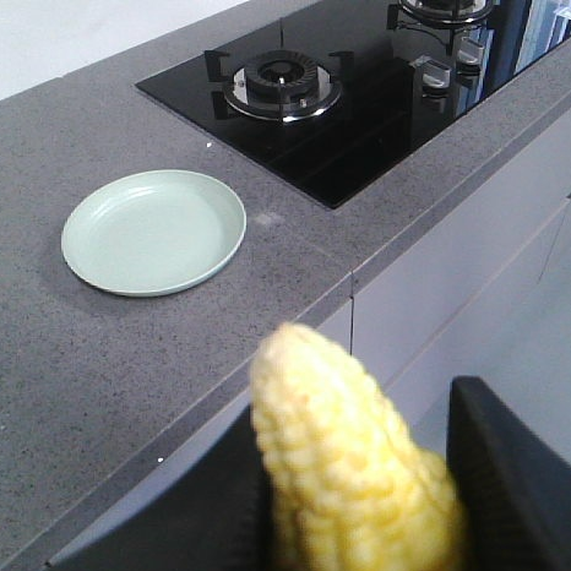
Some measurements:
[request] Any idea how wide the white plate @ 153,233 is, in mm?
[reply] Probably around 195 millimeters.
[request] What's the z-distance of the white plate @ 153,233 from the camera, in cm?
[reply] I'd estimate 71 centimeters.
